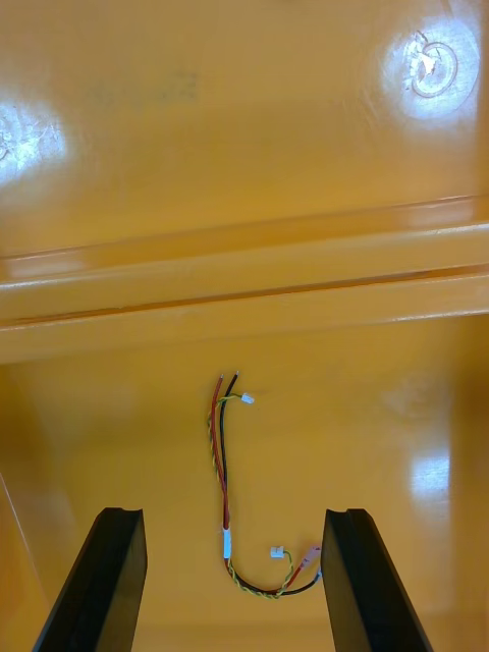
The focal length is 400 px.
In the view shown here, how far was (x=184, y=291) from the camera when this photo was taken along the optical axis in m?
0.14

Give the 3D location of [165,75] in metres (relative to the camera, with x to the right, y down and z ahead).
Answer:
(-0.032, -0.114, 0.181)

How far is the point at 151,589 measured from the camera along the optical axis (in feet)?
0.90

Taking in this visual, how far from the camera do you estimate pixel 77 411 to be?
0.24 m

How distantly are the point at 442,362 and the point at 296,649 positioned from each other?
0.761ft

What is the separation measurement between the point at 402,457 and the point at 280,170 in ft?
0.58

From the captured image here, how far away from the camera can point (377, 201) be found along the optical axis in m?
0.19

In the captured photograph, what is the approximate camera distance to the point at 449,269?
0.14m

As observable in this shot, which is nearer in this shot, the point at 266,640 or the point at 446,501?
the point at 446,501

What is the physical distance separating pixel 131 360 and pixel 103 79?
0.14 meters

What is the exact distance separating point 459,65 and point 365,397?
0.17 m

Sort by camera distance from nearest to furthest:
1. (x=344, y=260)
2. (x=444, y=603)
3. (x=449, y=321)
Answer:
(x=344, y=260) → (x=449, y=321) → (x=444, y=603)

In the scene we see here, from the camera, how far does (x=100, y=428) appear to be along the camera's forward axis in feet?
0.78

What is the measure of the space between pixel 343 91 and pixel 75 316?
0.498 ft

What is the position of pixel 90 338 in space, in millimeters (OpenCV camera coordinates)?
(-55, 5, 152)

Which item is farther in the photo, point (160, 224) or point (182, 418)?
point (182, 418)

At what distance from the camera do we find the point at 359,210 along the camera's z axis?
195 millimetres

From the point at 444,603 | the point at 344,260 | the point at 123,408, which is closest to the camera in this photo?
the point at 344,260

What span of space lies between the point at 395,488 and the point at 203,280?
7.33 inches

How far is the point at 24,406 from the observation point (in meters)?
0.24

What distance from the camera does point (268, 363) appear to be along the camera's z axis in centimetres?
22.1

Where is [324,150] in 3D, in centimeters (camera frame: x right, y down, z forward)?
(4.2, -8.2, 18.8)

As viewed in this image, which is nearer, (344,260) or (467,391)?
(344,260)
